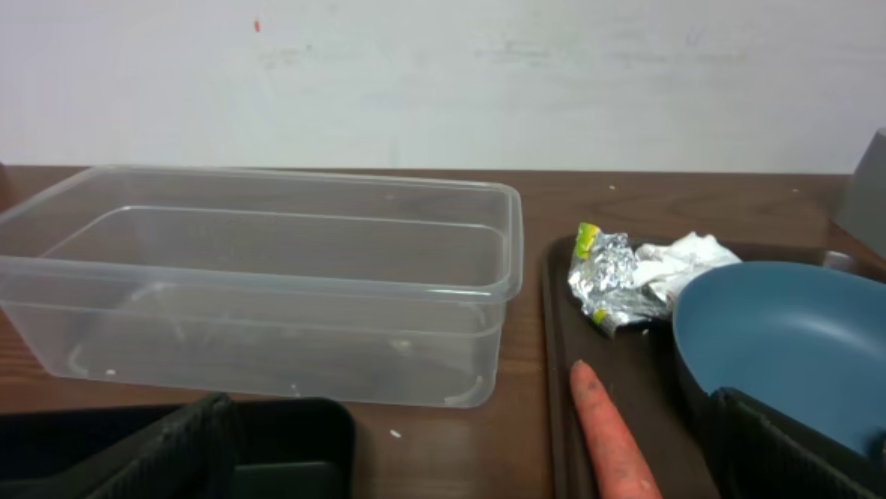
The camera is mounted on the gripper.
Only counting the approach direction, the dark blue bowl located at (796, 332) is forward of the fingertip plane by 21.8 centimetres.
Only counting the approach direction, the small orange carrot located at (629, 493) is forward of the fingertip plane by 8.3 centimetres.
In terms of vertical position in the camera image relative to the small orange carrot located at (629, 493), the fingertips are further up.
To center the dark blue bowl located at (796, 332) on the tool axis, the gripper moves 23.7 centimetres to the right and 14.1 centimetres down.
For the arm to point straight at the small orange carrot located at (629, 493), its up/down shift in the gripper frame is 13.5 centimetres down.
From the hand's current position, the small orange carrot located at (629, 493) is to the right.
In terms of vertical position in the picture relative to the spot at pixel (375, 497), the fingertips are further up.
